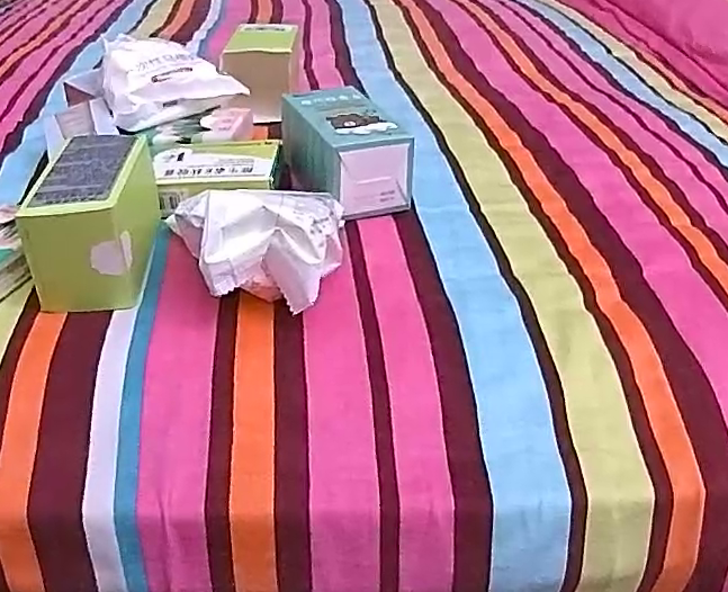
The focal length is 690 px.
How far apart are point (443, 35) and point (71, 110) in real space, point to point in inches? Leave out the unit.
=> 16.4
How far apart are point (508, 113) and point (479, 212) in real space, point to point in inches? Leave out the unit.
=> 6.7
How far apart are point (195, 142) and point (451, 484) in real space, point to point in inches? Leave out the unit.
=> 10.7
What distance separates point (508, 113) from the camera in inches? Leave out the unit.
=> 20.6
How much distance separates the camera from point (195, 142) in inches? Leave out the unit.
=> 16.4
